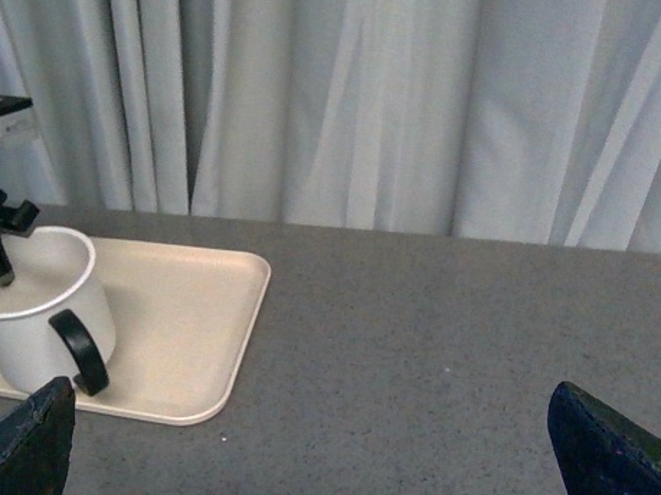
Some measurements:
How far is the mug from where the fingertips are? 12.6 inches.
